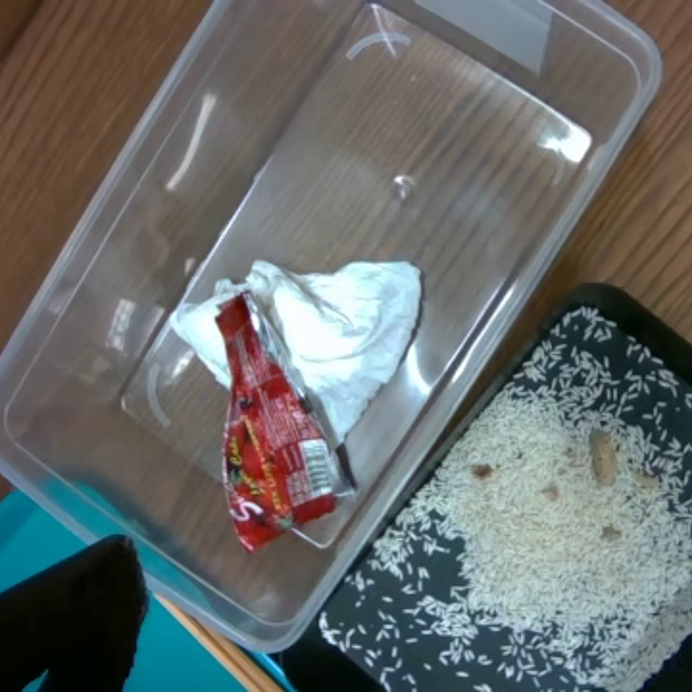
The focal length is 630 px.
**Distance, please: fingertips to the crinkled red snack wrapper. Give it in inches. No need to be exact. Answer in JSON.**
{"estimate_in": 10}

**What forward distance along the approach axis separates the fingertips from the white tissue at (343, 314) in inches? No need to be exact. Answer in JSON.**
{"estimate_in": 10}

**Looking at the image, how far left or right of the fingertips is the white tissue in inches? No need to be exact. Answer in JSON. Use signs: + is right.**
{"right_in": -2}

